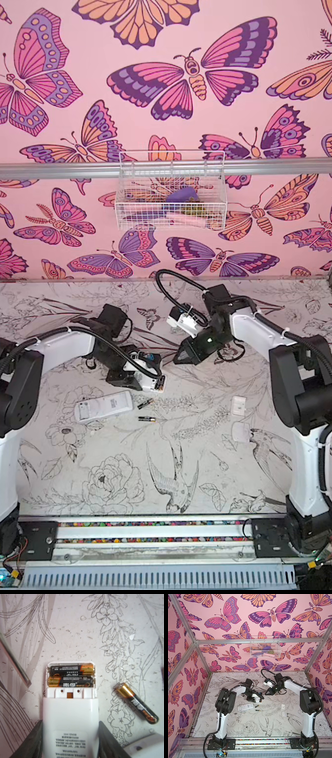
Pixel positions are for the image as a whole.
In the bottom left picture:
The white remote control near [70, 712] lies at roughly 0.08 m from the camera.
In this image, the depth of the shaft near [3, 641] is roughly 0.10 m.
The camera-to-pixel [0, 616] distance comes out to 0.10 m.
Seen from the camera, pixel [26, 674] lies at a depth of 0.10 m.
